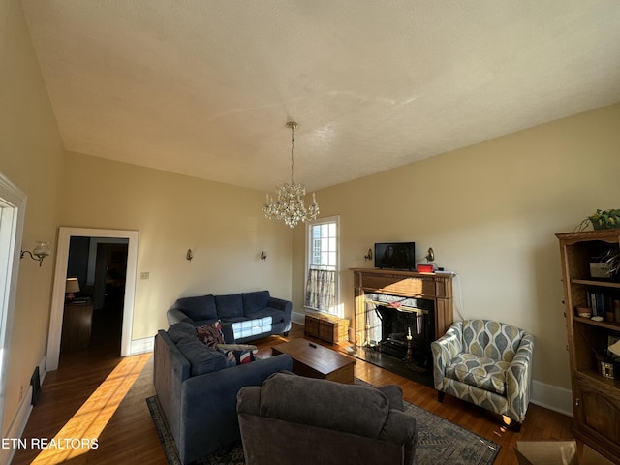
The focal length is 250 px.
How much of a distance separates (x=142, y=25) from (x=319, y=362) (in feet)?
11.0

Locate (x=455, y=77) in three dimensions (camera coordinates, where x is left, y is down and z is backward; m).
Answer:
(-1.28, -1.35, -2.17)

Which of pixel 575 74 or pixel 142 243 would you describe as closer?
pixel 575 74

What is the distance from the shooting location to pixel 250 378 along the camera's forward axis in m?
2.17

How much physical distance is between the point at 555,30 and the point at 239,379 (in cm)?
353

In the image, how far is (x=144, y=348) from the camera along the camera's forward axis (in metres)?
4.28

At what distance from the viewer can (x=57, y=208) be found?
11.8 feet

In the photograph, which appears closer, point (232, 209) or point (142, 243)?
point (142, 243)

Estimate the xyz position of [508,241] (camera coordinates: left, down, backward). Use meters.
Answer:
(-2.48, 0.12, -3.10)

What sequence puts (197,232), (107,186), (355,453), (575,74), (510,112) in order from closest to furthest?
1. (355,453)
2. (575,74)
3. (510,112)
4. (107,186)
5. (197,232)

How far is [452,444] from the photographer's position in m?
2.21

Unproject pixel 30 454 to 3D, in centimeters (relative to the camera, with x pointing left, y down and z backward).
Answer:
(231, 184, -205)

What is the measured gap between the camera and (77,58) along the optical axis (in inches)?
79.0

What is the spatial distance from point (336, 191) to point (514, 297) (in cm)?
358

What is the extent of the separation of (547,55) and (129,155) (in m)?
5.21

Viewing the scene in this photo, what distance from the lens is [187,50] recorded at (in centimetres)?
190

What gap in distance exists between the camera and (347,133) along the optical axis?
3.18 m

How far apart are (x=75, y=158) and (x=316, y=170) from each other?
388 cm

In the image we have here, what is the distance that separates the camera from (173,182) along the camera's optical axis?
479cm

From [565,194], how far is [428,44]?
7.82 feet

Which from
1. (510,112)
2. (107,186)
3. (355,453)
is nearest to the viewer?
(355,453)

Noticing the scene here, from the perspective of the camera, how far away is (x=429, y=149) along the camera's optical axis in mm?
3652

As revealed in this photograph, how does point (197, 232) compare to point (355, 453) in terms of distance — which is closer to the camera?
point (355, 453)
